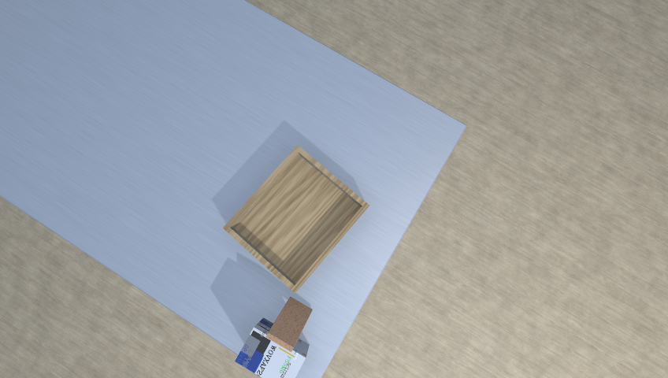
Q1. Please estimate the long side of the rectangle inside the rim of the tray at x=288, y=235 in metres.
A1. 0.162 m

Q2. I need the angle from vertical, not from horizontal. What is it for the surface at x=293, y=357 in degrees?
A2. 90 deg

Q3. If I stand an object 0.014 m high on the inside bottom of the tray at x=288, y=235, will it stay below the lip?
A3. yes

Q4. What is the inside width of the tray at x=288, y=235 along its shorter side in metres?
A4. 0.137 m

